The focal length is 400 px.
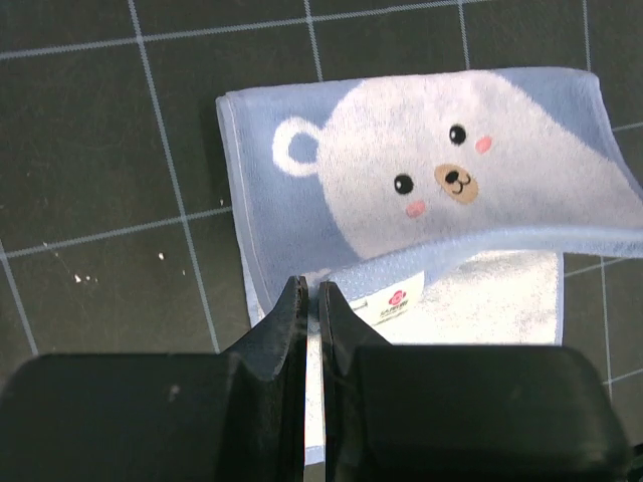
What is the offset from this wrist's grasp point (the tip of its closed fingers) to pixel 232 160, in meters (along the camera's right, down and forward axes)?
(-0.049, -0.067, 0.081)

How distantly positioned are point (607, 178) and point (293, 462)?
26.8cm

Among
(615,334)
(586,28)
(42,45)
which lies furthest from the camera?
(615,334)

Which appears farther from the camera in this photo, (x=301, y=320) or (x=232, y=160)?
(x=232, y=160)

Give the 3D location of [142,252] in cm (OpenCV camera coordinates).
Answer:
(-11.2, 0.6, 24.5)

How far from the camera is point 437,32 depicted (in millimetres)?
271

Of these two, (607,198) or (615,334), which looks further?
(615,334)

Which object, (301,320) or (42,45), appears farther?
(42,45)

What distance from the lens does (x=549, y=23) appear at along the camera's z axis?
28.9cm

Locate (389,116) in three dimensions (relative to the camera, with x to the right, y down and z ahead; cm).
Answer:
(4.3, -8.2, 25.6)

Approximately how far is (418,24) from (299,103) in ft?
0.345

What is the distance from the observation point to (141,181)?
0.240 metres

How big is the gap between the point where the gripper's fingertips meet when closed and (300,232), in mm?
89

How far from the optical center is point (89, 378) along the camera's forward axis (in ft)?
0.107

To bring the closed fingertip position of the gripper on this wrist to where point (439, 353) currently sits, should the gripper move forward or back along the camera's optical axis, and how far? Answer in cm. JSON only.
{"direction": "back", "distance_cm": 11.5}

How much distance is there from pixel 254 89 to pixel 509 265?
22.1 centimetres

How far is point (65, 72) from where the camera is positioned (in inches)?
8.80

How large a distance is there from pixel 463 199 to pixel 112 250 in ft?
0.736

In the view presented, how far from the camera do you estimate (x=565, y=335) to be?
329 mm

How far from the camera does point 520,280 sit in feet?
0.989

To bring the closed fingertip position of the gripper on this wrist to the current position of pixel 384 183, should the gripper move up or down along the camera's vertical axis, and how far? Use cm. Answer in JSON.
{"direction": "up", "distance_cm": 5.7}

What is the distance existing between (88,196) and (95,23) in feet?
0.325

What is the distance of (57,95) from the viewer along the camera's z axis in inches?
8.82

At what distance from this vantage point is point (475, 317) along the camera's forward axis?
297mm

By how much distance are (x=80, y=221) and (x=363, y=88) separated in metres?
0.192

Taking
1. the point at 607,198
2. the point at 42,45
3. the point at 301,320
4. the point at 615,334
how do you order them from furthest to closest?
the point at 615,334
the point at 607,198
the point at 42,45
the point at 301,320

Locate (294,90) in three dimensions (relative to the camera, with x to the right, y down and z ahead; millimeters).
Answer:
(-17, -94, 242)
